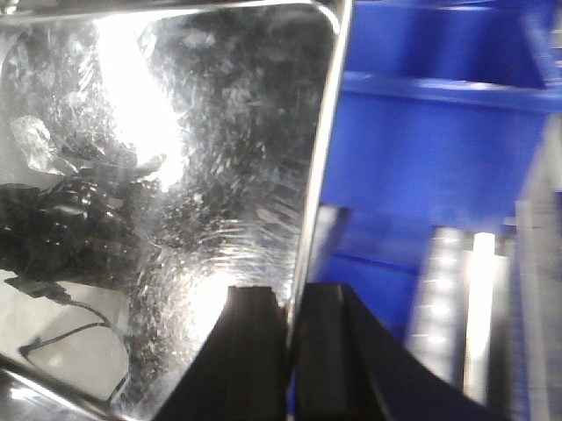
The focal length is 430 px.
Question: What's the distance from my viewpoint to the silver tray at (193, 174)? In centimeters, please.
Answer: Looks like 16.7 centimeters.

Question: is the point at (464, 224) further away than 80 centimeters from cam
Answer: No.

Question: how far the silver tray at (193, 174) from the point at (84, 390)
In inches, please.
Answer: 4.4 inches or so.

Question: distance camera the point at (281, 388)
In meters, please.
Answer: About 0.079 meters from the camera.

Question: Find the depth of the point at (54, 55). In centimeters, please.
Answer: The depth is 20.6 centimeters.

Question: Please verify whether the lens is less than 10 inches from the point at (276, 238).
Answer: Yes.

